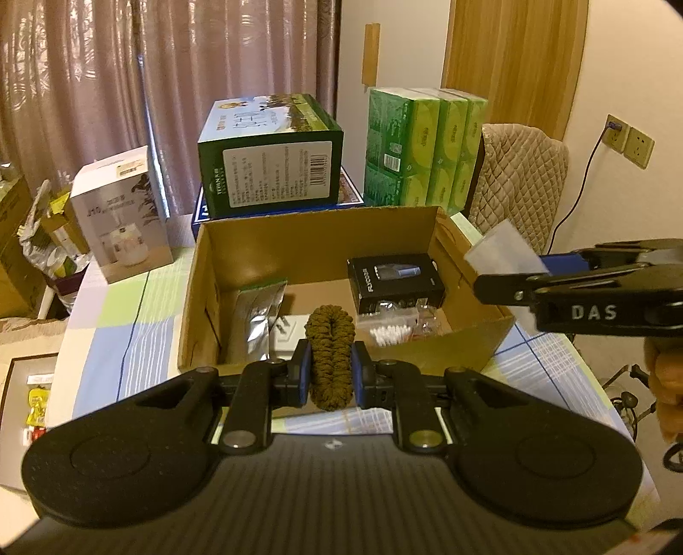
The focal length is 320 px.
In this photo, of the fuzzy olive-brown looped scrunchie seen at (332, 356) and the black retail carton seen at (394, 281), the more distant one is the black retail carton.
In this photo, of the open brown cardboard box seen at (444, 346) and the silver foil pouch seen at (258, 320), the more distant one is the silver foil pouch.
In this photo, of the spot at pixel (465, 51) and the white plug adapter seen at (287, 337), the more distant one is the spot at pixel (465, 51).
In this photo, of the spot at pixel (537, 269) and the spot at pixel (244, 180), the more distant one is the spot at pixel (244, 180).
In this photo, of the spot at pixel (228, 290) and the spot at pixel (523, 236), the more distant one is the spot at pixel (523, 236).
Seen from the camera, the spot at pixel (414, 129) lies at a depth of four hundred fifty-two millimetres.
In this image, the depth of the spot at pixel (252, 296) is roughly four hundred forty-three millimetres.
